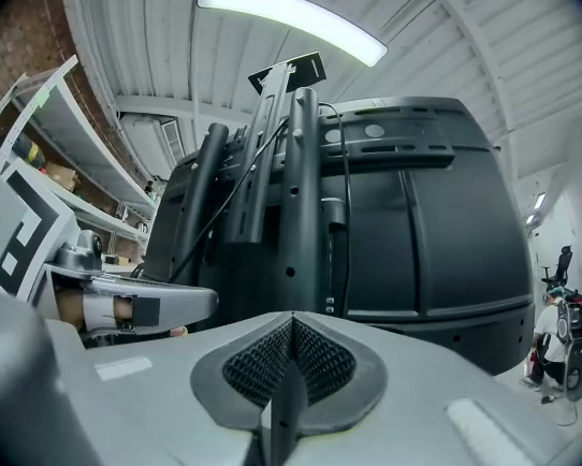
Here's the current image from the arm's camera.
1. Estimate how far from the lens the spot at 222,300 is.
Somewhere near 29.8 cm.
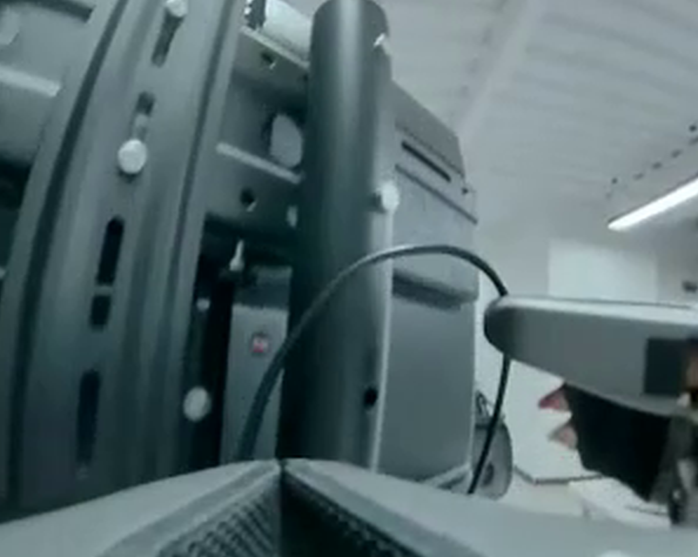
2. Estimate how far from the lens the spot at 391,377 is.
Somewhere near 38.0 cm.
